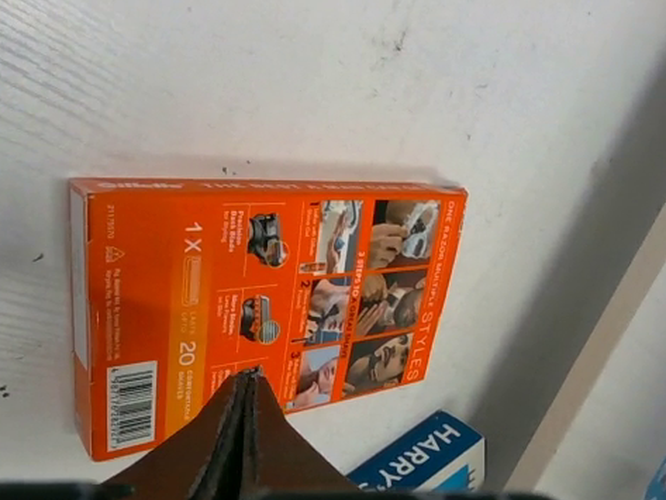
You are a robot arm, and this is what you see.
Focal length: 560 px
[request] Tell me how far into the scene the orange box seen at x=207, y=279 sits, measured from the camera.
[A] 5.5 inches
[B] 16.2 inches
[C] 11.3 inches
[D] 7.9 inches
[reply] D
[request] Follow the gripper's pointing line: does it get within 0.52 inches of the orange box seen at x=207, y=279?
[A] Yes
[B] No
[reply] B
